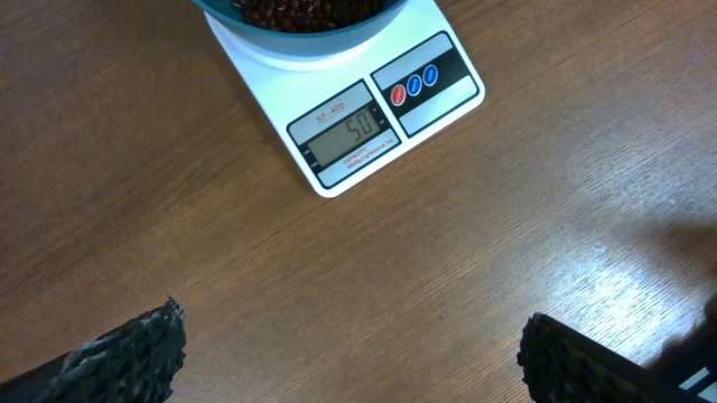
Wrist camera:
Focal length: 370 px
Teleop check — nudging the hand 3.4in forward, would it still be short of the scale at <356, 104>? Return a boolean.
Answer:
True
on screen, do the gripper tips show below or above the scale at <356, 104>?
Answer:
Below
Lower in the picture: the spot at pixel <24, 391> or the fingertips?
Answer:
The spot at pixel <24, 391>
